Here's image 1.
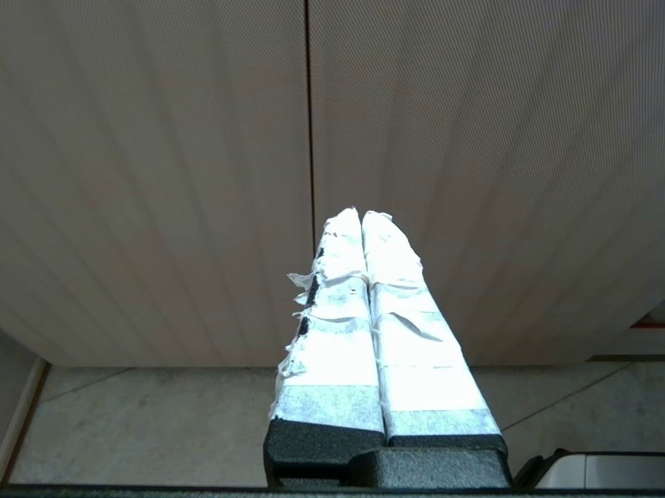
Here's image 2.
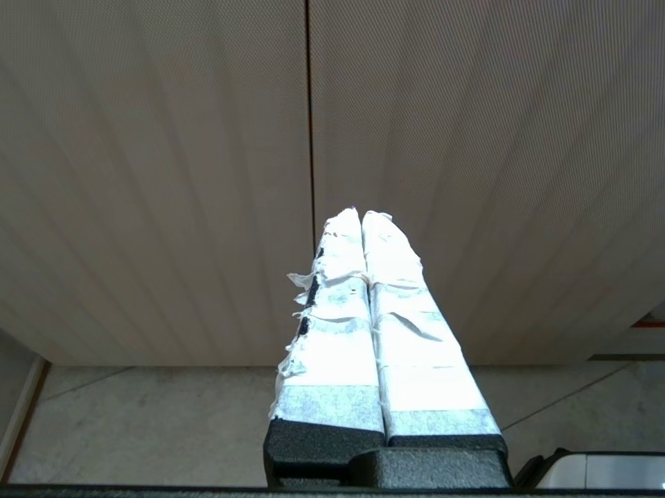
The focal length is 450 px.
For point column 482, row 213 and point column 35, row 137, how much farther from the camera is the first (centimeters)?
8.0 centimetres
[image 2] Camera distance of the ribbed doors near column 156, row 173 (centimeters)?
35.2 centimetres
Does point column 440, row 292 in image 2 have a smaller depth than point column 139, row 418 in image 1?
Yep
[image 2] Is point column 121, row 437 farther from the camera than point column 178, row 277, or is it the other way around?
Point column 121, row 437
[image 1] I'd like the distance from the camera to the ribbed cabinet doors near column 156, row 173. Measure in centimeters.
35.4 centimetres
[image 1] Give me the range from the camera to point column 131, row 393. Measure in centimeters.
74.6 centimetres
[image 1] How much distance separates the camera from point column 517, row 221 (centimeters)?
41.4 centimetres
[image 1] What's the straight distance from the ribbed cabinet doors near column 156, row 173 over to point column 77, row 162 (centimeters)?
5.8 centimetres
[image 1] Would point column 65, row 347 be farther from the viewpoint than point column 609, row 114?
Yep
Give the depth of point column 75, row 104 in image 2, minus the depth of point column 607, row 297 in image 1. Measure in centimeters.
-24.8 centimetres
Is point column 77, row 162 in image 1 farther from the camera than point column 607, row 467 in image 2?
Nope
